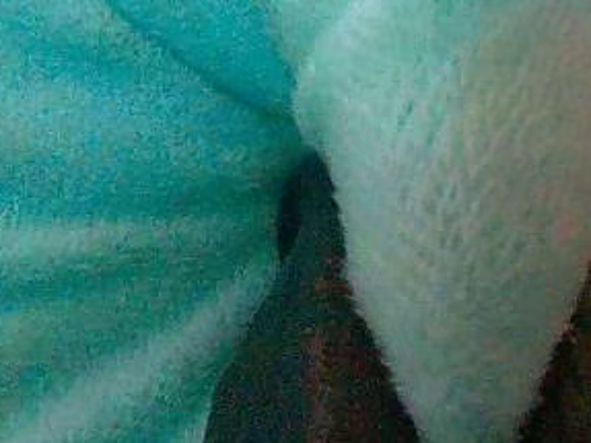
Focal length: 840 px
Measured from the camera, pixel (155, 328) is 9.6 centimeters away.
The distance between the lens and pixel (97, 112) is 9.6 centimeters.
The depth of pixel (225, 3) is 9.1 centimeters.
